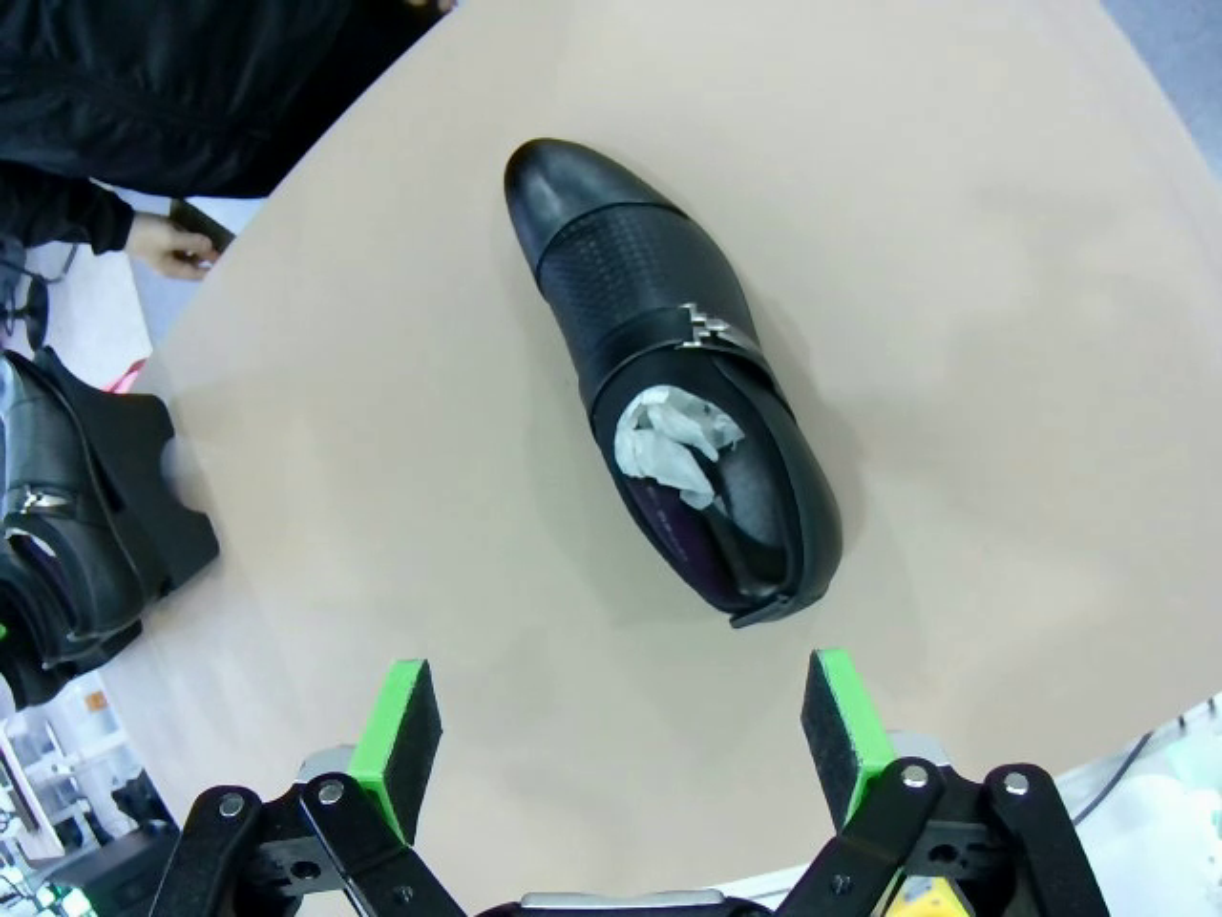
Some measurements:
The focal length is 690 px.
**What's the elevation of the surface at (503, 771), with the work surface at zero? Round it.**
0 cm.

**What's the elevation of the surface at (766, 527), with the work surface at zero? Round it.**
8 cm.

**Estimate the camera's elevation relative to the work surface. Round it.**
35 cm.

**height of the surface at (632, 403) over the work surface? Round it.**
10 cm.

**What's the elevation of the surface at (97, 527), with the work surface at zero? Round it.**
11 cm.

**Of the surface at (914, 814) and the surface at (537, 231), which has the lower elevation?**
The surface at (537, 231).

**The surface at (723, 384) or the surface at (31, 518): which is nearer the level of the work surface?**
The surface at (723, 384).

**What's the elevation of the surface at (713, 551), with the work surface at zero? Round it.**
8 cm.

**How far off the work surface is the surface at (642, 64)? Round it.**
0 cm.

